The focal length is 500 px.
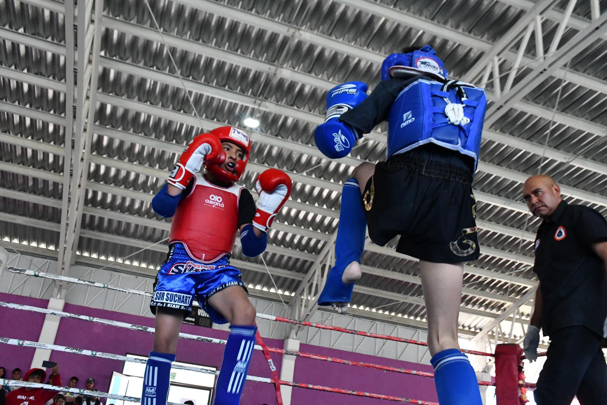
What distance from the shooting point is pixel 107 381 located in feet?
34.9

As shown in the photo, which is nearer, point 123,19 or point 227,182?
point 227,182

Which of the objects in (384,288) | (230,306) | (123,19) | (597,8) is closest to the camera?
(230,306)

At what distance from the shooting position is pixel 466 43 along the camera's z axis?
703 cm

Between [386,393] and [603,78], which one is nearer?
[603,78]

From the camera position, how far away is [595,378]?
79.4 inches

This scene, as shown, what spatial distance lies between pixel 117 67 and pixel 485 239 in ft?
26.5

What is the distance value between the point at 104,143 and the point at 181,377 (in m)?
5.24

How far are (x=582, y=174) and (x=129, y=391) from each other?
9787mm

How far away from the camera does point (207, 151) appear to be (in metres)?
2.47

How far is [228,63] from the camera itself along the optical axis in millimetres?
7625

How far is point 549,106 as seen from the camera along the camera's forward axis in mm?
8039

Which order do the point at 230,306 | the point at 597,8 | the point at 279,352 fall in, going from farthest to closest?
the point at 597,8 > the point at 279,352 > the point at 230,306

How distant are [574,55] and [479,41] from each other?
53.3 inches

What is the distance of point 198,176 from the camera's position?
104 inches

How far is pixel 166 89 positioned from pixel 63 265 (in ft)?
15.8

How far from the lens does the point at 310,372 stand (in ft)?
39.8

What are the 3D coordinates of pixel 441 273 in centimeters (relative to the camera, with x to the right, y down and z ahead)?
(41, 21, 149)

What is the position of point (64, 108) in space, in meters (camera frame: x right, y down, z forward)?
(-3.99, -1.57, 8.36)

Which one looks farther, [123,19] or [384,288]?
[384,288]

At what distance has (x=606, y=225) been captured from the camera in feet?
6.94

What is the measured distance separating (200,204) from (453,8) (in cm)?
567

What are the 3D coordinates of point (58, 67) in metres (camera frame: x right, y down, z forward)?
(-3.78, -2.09, 7.73)
